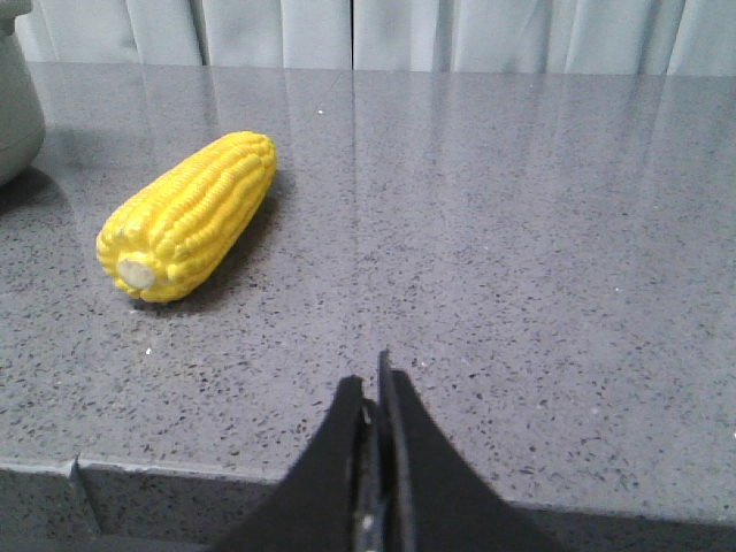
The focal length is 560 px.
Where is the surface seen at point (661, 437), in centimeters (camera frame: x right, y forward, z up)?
(10.5, 20.2, -6.2)

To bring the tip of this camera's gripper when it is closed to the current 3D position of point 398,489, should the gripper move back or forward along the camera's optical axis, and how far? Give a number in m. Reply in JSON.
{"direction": "back", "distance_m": 0.041}

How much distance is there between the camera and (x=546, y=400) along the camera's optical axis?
0.711ft

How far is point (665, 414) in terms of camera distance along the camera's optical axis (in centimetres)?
21.1

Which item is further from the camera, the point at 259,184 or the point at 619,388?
the point at 259,184

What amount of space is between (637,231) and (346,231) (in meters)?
0.173

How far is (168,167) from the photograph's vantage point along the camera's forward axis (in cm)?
43.2

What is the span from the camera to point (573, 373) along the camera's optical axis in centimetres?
23.0

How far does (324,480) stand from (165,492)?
0.465ft

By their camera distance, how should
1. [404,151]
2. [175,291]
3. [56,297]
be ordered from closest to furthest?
1. [175,291]
2. [56,297]
3. [404,151]

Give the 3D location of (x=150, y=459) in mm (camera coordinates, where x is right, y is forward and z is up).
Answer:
(-72, 193, -66)

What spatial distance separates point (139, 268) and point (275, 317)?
63 mm

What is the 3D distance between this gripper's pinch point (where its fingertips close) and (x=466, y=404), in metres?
0.107

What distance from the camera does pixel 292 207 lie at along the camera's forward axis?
0.370 meters

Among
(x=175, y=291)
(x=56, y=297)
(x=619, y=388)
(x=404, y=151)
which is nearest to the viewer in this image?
(x=619, y=388)

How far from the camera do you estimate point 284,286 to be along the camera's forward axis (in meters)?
0.286

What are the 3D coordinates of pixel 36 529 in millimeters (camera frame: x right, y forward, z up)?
(-120, 208, -97)

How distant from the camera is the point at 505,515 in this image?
67 mm

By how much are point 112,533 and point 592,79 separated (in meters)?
0.692

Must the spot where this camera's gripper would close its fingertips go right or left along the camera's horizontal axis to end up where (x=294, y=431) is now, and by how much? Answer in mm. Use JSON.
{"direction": "left", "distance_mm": 28}

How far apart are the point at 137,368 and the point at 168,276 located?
0.042 m

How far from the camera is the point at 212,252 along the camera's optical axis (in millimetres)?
269

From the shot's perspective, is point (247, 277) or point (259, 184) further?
point (259, 184)

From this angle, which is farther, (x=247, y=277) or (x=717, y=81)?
(x=717, y=81)

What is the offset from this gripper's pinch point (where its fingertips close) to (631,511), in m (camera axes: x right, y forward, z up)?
(0.079, 0.060, -0.045)

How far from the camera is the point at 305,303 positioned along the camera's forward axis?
0.274 meters

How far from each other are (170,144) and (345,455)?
446mm
